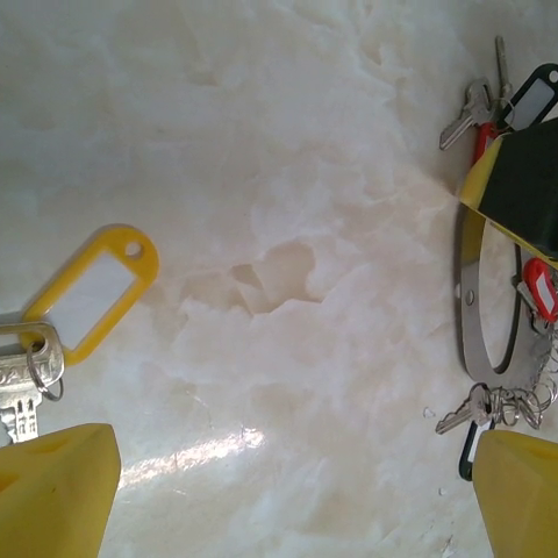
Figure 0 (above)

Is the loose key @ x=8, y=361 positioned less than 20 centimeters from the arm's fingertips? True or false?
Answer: True.
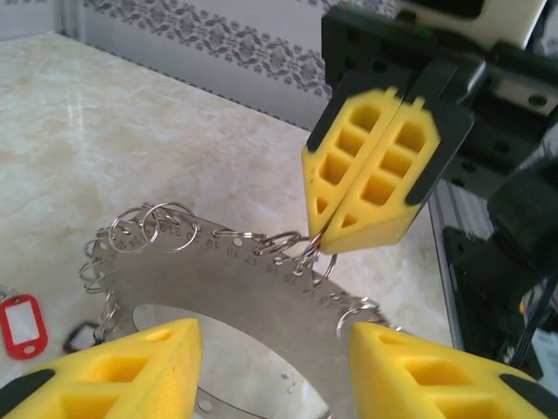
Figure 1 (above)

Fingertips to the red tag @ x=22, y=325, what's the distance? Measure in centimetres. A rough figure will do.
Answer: 21
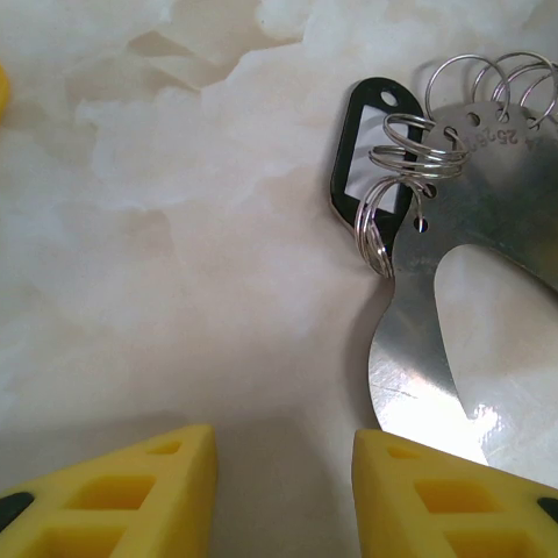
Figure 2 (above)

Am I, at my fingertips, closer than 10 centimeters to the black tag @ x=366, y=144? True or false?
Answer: True.
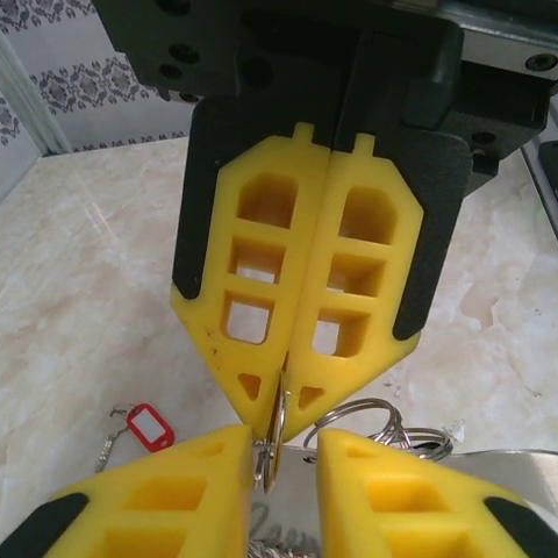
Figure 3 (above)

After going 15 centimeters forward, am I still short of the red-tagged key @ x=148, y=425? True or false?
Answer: True.
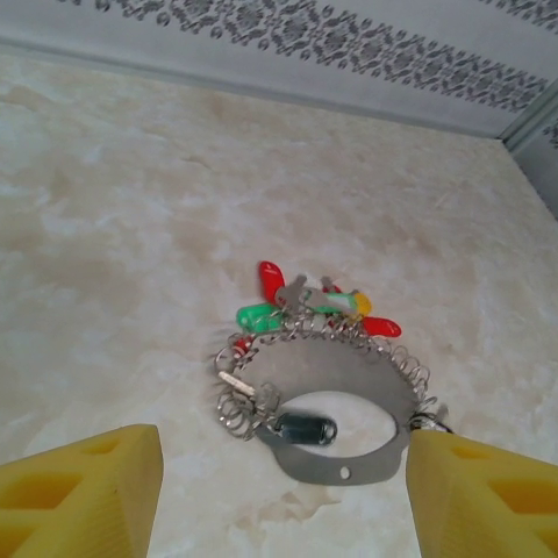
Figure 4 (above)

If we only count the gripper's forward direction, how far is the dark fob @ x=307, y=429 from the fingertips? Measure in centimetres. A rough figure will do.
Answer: 19
